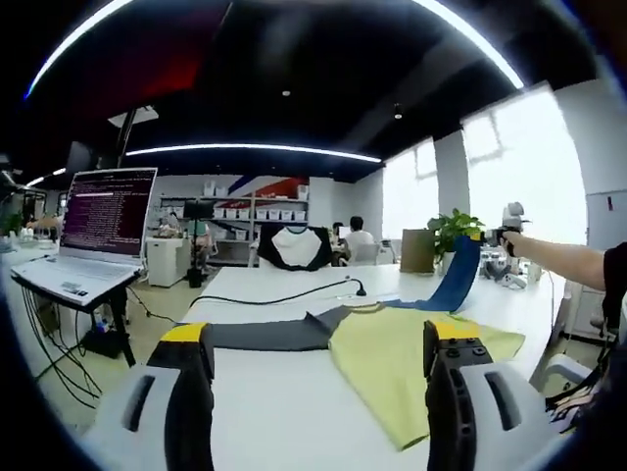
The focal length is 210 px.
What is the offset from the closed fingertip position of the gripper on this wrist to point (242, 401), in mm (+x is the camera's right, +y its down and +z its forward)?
(-95, 159, 53)

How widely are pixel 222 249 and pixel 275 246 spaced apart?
433.6 cm

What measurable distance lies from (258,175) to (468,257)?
556.7 centimetres

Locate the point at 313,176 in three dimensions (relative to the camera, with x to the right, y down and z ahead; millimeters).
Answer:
(-219, -1581, 5611)

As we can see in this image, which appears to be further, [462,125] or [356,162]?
[356,162]

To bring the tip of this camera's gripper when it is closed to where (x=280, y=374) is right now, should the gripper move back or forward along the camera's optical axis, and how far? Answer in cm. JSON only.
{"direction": "forward", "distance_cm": 12.7}

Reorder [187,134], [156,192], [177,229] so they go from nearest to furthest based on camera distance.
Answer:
[187,134]
[177,229]
[156,192]

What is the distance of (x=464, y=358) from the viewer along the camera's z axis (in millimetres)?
58

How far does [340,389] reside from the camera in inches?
8.80

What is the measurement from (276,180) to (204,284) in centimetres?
341.5

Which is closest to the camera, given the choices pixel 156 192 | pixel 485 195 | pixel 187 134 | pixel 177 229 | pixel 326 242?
pixel 326 242

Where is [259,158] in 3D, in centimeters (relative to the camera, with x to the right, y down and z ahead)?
(-150.4, -181.0, 464.1)

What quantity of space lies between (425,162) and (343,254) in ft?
7.405

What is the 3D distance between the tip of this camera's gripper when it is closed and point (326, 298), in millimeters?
552

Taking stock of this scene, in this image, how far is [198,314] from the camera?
16.43 inches

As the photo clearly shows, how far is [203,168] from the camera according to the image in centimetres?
475.3

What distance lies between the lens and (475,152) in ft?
7.080

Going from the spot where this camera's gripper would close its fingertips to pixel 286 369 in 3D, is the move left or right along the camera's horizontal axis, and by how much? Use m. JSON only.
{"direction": "left", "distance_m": 0.051}

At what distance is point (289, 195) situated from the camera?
5455 mm

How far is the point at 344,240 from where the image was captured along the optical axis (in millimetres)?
3246

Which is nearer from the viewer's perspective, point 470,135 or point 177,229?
point 470,135

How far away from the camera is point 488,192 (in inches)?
79.96

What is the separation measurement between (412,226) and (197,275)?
396.0 cm

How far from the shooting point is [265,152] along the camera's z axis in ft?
14.181

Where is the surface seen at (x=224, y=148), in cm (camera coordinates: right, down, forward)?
(-214.7, -187.9, 397.9)

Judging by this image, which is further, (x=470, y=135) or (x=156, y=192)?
(x=156, y=192)

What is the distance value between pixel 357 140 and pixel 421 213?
1861 mm
